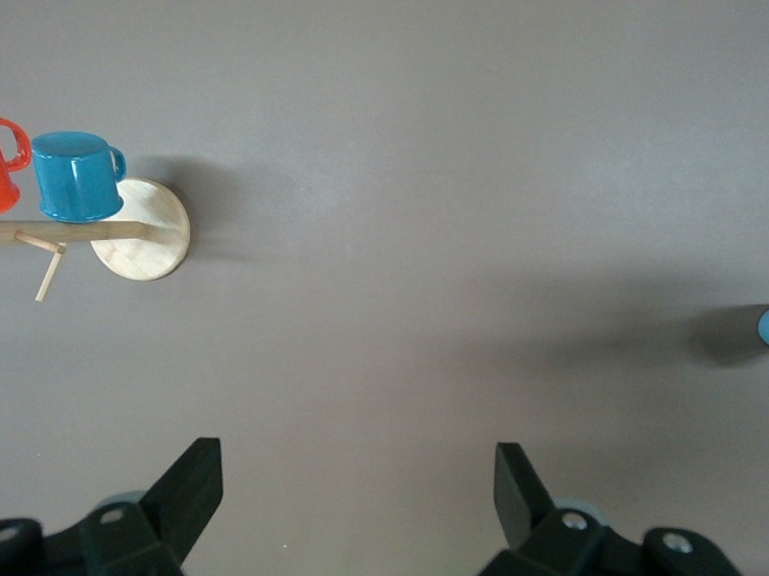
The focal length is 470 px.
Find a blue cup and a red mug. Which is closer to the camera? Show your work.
Blue cup: pixel (78, 168), depth ~ 43.9 cm
Red mug: pixel (9, 191), depth ~ 35.5 cm
Depths: 35.5 < 43.9
Answer: red mug
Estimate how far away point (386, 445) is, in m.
0.639
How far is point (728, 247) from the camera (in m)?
0.582
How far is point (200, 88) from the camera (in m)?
0.578
